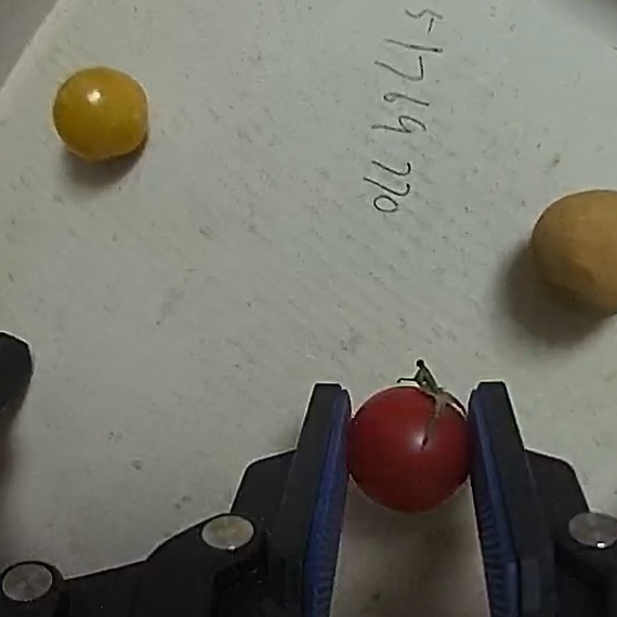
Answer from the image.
Can I get the width of the red cherry tomato at pixel [410, 430] (inches)?

approximately 0.9 inches

Range to the dull tan round fruit at pixel [596, 245] (inches)?

approximately 4.5 inches

From the yellow cherry tomato at pixel [97, 107], how far is the red cherry tomato at pixel [410, 430] (inches)?

approximately 4.0 inches

Work out whether the yellow cherry tomato at pixel [97, 107] or the red cherry tomato at pixel [410, 430] is the more distant one.

the yellow cherry tomato

